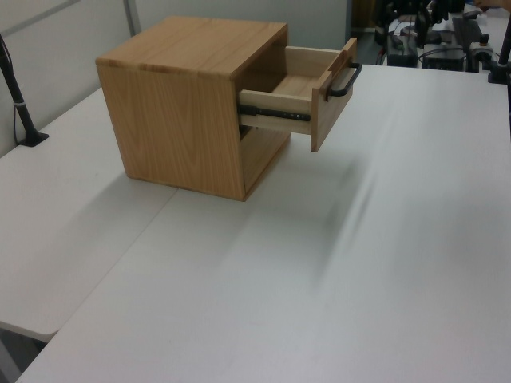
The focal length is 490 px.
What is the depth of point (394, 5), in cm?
96.6
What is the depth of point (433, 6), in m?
0.99
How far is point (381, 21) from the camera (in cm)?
96.8
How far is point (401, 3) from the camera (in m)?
0.95
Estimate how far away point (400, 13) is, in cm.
95.6
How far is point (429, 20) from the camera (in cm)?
98.7
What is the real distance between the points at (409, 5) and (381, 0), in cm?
5.9
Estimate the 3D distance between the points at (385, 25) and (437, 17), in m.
0.11
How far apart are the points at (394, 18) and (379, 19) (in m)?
0.03
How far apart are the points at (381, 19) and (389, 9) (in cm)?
3.3
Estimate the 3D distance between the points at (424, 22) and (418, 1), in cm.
5.4
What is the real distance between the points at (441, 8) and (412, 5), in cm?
6.7
